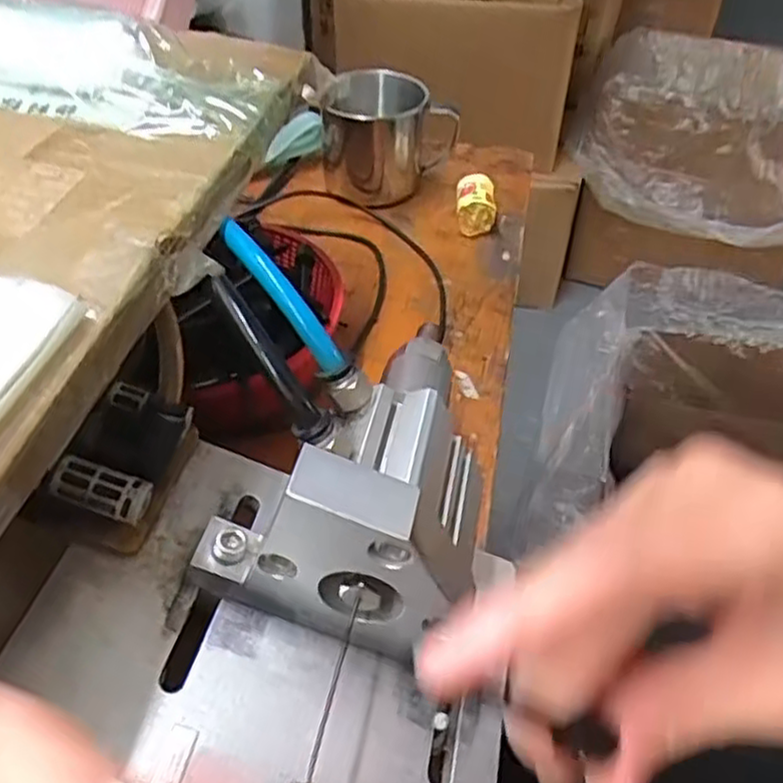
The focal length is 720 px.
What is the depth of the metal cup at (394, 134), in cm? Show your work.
Edges: (324, 136), (458, 136)
Actual size ≈ 9.1 cm
Size in pixels = 458 - 324 = 134 px
Distance = focal length * actual size / size in pixels = 720 * 9.1 / 134 = 48.9 cm
